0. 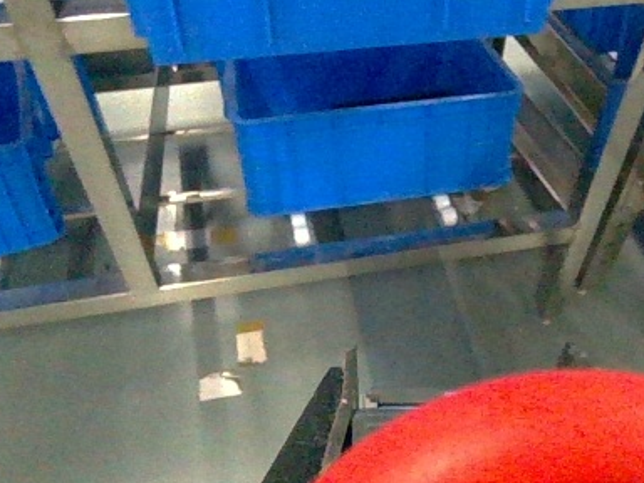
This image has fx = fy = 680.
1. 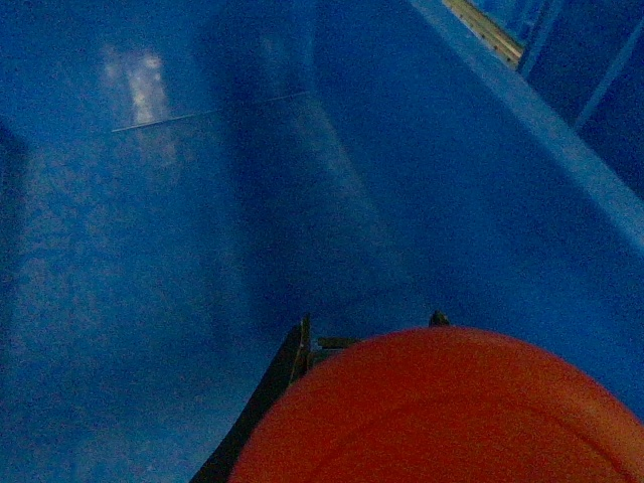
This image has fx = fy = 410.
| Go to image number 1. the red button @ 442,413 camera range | 2.3 in |
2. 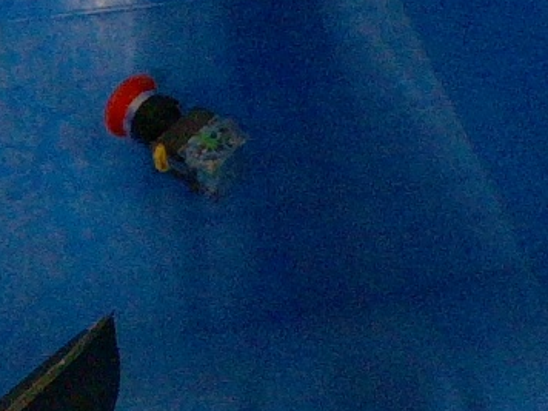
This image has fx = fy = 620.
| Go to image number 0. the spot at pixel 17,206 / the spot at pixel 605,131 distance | 31.8 in |
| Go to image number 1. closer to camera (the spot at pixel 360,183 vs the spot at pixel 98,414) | the spot at pixel 98,414 |
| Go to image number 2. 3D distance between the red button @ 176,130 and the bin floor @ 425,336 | 6.6 in |
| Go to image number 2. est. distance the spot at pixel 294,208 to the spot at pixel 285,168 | 1.1 in |
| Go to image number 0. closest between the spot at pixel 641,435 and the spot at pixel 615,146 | the spot at pixel 641,435 |
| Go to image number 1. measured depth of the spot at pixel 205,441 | 10.0 in |
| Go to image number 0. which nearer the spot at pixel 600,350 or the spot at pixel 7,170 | the spot at pixel 7,170 |
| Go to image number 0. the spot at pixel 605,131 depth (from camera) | 34.6 in |
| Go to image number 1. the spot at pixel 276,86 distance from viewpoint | 16.4 in |
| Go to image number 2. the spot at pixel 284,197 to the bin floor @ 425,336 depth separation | 2.1 in |
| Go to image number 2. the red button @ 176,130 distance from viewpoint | 13.3 in |
